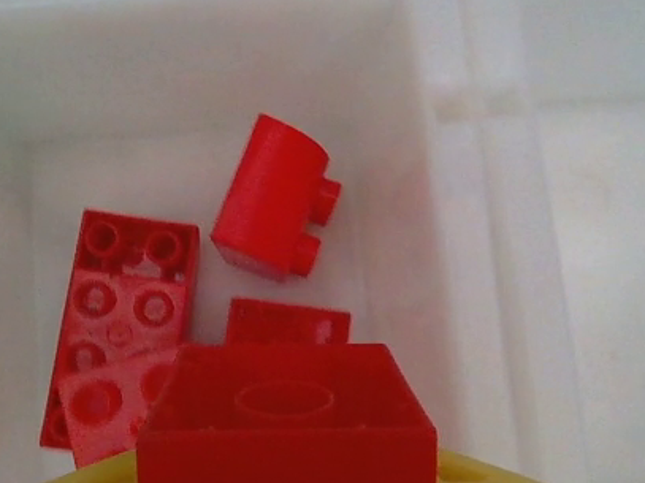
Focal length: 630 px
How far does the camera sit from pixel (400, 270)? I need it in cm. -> Approximately 14.4cm.
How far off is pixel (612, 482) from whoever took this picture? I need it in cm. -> That's 18.6cm.
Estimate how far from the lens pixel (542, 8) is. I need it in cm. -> That's 13.5cm.
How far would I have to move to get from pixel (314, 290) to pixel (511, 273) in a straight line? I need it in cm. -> The distance is about 8.0cm.
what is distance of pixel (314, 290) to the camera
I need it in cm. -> That's 18.4cm.
